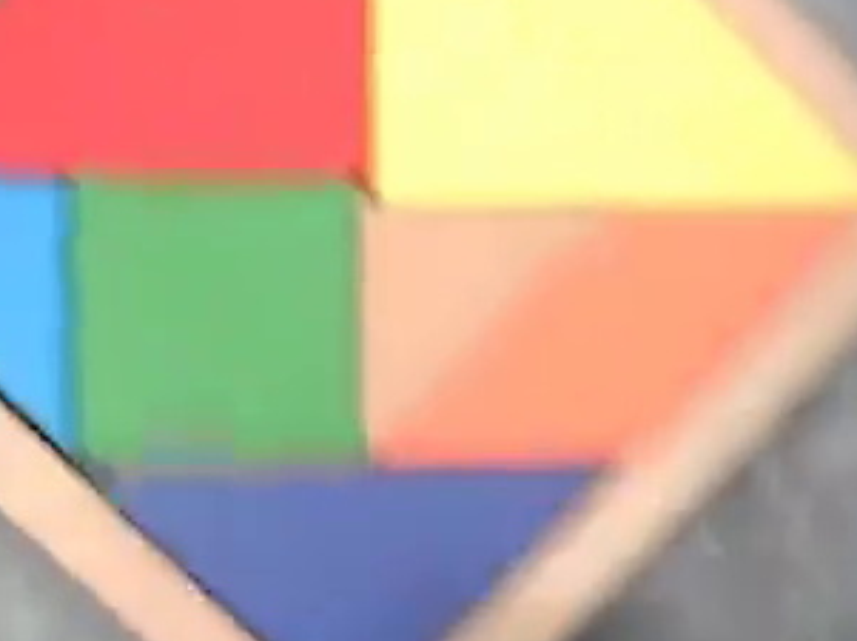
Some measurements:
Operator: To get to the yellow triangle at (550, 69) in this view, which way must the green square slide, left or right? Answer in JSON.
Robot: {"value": "right"}
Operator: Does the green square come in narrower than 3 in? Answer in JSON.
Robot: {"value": true}
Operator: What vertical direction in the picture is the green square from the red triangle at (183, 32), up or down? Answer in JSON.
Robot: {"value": "down"}
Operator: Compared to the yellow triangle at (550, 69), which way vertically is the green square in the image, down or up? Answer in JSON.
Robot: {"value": "down"}
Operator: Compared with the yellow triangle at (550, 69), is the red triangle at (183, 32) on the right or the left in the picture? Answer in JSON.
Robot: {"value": "left"}
